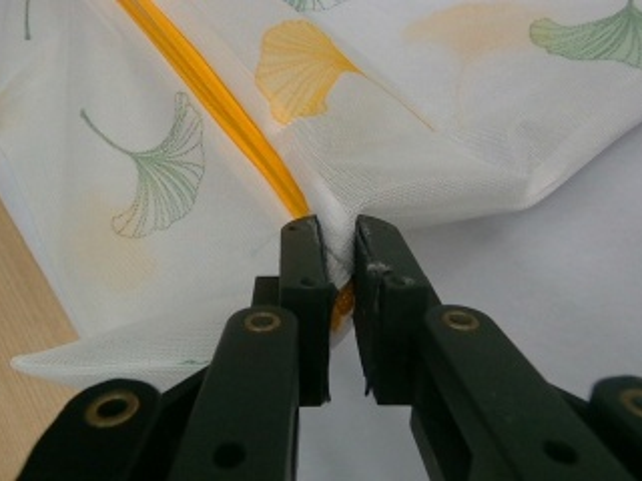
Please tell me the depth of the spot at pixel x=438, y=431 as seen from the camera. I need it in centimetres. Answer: About 6.8 centimetres from the camera.
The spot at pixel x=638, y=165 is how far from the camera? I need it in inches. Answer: Maybe 5.7 inches.
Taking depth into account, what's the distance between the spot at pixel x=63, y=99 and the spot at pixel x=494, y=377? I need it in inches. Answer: Estimated: 9.2 inches.
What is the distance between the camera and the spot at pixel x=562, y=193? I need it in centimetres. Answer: It's roughly 14.4 centimetres from the lens.
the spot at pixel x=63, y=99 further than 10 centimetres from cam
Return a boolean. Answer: True
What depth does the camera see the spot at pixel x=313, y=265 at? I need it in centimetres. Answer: I'd say 8.3 centimetres.
